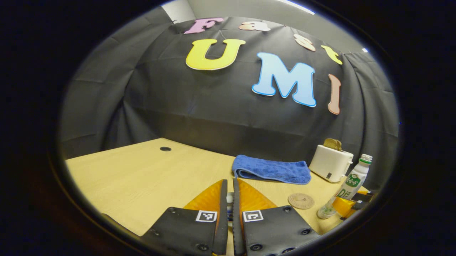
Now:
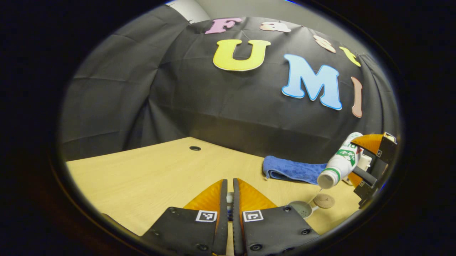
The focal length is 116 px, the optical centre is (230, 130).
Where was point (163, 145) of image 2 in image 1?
[136, 146]
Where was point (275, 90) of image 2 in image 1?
[246, 88]
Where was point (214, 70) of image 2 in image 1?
[186, 70]
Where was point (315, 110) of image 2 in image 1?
[287, 107]
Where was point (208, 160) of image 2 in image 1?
[179, 160]
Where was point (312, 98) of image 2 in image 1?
[284, 95]
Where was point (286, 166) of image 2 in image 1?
[257, 165]
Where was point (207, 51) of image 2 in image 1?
[182, 50]
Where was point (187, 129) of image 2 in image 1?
[158, 130]
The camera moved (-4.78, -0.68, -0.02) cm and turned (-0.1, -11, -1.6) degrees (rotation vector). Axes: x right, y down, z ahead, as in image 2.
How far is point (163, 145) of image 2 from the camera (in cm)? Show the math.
Match in image 1: (136, 146)
Lens distortion: too large to triangulate
Estimated depth ~ 52.0 cm
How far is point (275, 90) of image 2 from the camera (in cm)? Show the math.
Match in image 1: (246, 88)
Lens distortion: too large to triangulate
Estimated depth ~ 59.0 cm
